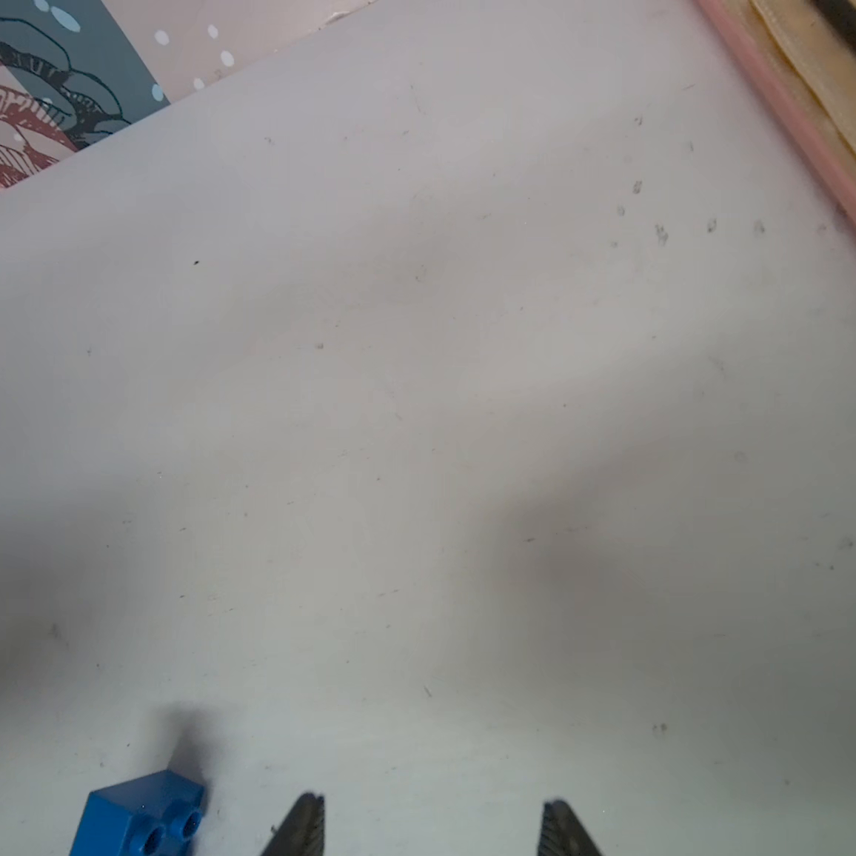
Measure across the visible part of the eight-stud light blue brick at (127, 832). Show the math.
Real span ≈ 3.9 cm
Opposite edges: (81, 820), (191, 849)
Span in the image = √((191 − 81)² + (849 − 820)²) = 114 px
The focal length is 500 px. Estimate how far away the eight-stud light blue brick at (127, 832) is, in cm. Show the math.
Distance from the camera = focal length × real span / span in the image = 500 × 3.9 / 114 = 17.1 cm
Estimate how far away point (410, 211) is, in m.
0.238
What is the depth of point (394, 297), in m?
0.226
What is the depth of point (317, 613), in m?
0.194
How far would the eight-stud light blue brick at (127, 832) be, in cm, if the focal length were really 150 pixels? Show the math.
Distance from the camera = focal length × real span / span in the image = 150 × 3.9 / 114 = 5.1 cm
